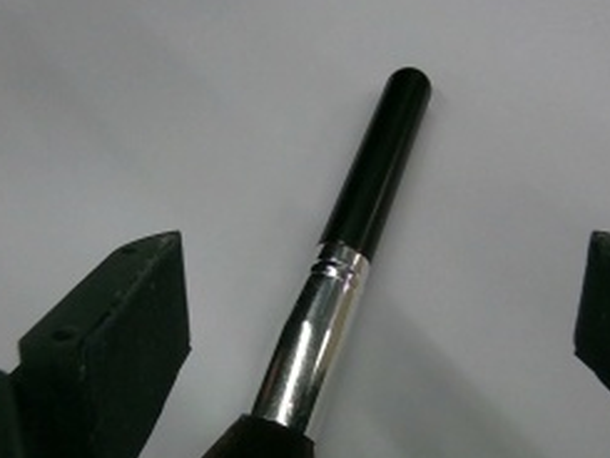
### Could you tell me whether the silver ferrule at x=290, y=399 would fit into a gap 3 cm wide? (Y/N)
Y

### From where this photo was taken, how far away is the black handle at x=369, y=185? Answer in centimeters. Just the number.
16.4

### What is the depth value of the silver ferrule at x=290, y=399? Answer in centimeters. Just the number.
12.9

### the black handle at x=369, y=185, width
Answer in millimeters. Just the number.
15

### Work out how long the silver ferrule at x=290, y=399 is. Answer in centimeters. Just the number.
5.0

